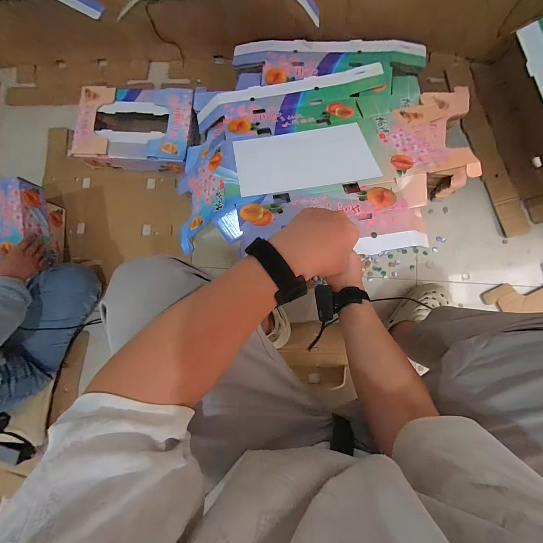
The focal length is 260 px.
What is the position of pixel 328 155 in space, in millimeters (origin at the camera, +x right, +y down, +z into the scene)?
(152, -307, 675)

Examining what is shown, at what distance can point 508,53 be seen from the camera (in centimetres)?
84.8

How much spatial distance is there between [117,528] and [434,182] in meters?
0.991

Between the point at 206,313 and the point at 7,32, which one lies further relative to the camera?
the point at 7,32

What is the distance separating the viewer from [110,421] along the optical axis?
21.4cm

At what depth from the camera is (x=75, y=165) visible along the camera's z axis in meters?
0.967

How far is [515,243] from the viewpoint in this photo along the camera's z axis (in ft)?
2.792

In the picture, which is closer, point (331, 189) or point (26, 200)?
point (331, 189)

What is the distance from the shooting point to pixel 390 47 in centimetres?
83.1

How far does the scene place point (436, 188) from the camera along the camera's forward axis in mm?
837

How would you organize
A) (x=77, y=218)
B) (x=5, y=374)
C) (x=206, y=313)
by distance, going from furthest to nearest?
(x=77, y=218)
(x=5, y=374)
(x=206, y=313)

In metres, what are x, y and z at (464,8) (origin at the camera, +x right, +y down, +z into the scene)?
(0.622, -0.849, 0.825)

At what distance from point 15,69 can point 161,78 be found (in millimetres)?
631

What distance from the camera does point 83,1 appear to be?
0.806 metres

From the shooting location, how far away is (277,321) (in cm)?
76.2

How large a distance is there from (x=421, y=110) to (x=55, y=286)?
4.071ft

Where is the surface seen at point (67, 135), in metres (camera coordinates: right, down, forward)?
(-0.795, -0.529, 0.995)

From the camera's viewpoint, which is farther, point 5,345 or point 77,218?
point 77,218

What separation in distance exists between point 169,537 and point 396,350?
1.194 feet

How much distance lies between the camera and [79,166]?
3.180ft

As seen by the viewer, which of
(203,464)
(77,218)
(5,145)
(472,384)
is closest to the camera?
(203,464)

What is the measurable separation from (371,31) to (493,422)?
119.4 centimetres

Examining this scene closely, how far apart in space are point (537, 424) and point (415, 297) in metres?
0.525
